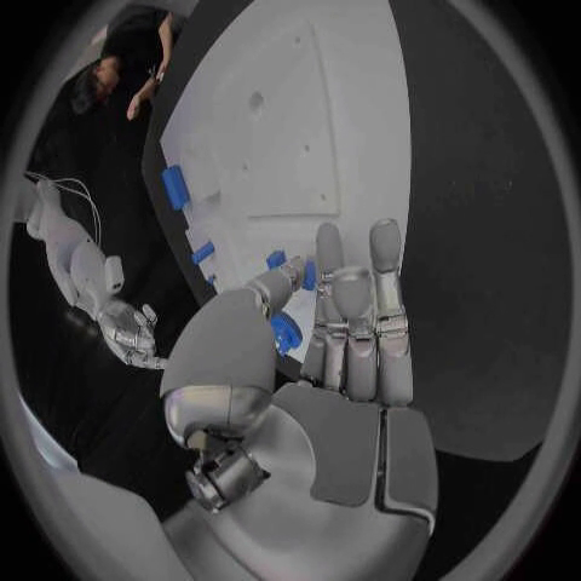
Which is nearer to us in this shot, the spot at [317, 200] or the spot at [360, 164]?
The closer one is the spot at [360, 164].
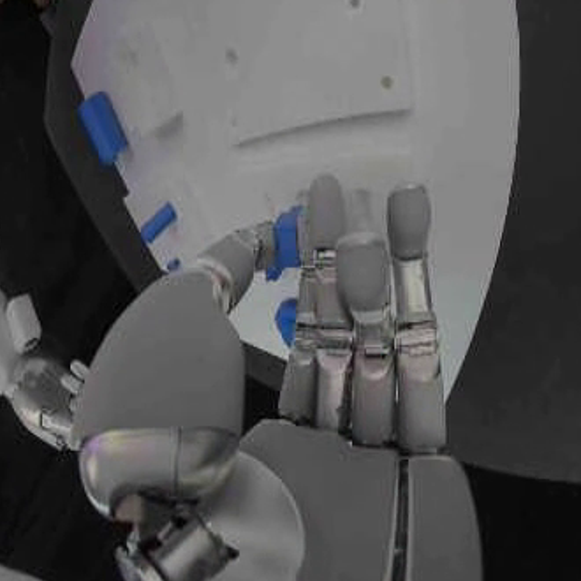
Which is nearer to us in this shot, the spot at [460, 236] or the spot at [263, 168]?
The closer one is the spot at [460, 236].
